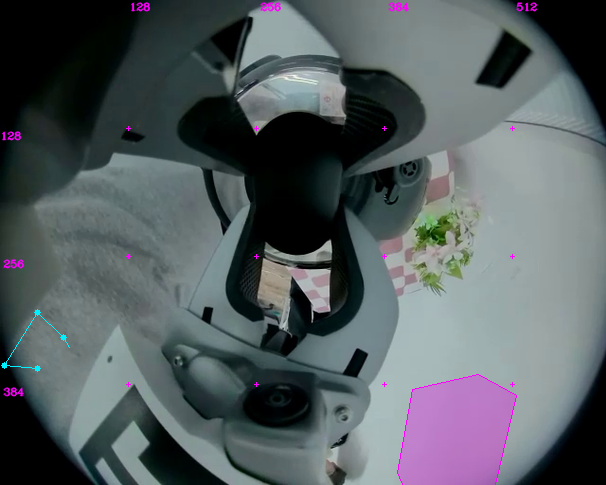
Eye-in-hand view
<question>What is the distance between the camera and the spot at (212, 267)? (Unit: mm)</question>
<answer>75 mm.</answer>
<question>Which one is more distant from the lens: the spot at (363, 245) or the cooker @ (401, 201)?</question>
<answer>The cooker @ (401, 201).</answer>
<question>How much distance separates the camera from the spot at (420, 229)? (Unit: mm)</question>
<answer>254 mm.</answer>
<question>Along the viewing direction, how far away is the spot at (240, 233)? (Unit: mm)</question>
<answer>89 mm.</answer>
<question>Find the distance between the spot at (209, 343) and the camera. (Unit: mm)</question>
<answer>50 mm.</answer>
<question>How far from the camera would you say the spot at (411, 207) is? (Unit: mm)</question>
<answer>120 mm.</answer>
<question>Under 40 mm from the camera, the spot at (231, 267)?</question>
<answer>No.</answer>
